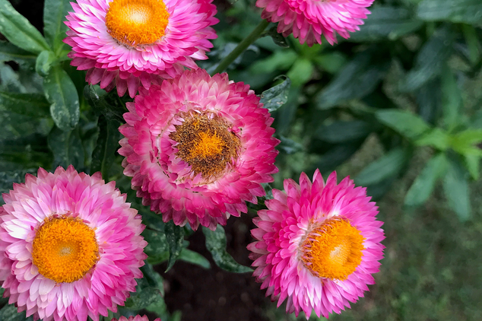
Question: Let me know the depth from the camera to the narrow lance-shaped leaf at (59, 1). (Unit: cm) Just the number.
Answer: 26.0

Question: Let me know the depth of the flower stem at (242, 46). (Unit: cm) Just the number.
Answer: 25.1

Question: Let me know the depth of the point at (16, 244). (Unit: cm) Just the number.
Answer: 21.9

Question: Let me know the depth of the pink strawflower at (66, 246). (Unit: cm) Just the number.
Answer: 21.9

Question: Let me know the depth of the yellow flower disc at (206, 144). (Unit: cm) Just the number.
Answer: 21.5

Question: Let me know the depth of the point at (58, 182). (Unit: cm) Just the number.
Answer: 21.9

